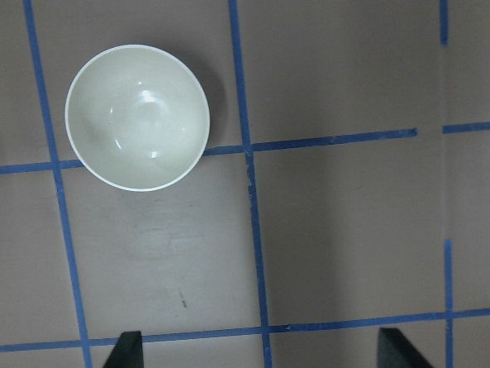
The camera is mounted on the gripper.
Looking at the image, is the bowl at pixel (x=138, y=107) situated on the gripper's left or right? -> left
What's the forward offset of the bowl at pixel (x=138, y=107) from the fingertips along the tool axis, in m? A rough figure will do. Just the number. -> 0.29
